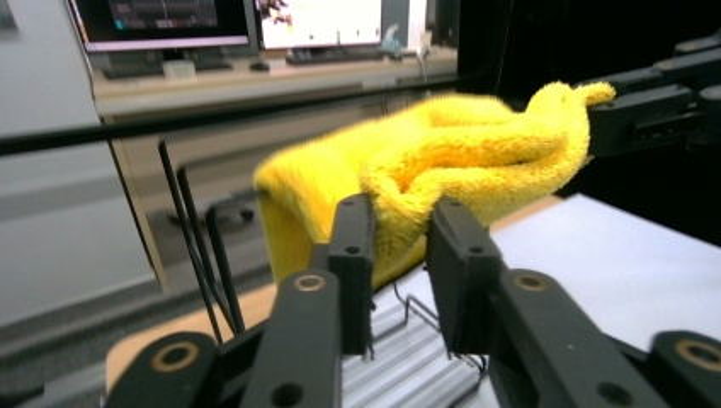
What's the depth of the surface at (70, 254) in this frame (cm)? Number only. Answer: 117.3
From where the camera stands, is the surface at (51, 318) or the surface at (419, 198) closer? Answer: surface at (419, 198)
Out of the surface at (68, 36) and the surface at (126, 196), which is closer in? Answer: surface at (68, 36)
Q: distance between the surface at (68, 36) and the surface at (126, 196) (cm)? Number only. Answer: 48.2
